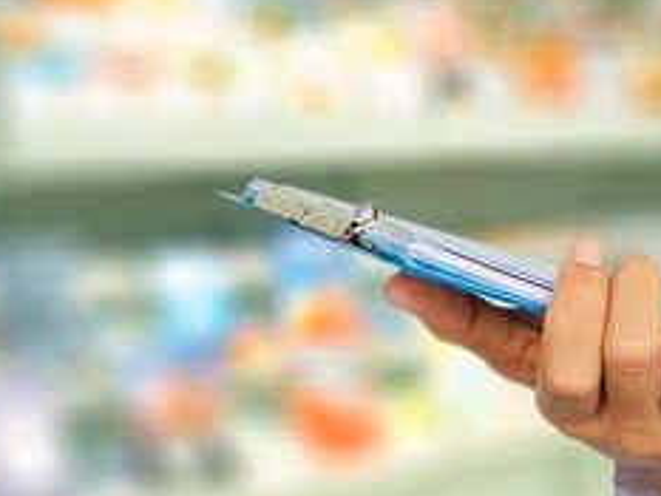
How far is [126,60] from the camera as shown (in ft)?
11.2

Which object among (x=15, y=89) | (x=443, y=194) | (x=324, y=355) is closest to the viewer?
(x=15, y=89)

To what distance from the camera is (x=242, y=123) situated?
3.63m

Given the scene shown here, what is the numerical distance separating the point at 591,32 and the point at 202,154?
1645 millimetres

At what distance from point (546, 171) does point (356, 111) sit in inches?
54.7

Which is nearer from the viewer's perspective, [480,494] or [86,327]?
[86,327]

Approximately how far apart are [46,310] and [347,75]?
1049 mm

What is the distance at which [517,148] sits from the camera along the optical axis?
4264mm

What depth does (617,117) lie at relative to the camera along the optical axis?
4634mm

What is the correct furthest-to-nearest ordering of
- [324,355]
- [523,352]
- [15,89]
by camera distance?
[324,355] → [15,89] → [523,352]

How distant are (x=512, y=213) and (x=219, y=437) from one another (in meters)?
1.74

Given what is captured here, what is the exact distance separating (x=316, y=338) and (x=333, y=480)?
0.39 metres

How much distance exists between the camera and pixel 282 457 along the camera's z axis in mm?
3638

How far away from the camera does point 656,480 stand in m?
0.92

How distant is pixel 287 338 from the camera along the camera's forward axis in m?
3.79

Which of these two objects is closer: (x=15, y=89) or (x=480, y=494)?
(x=15, y=89)

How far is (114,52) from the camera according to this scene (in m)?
3.41

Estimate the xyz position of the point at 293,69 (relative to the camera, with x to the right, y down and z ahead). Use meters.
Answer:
(-0.09, -0.46, 3.75)

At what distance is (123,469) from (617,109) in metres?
2.08

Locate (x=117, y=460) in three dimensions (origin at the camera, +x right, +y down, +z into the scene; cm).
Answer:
(-50, 50, 346)

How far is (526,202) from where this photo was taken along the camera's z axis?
499 cm

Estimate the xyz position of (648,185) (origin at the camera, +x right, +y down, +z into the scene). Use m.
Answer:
(1.20, -0.24, 5.52)

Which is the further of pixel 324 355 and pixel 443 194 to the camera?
pixel 443 194
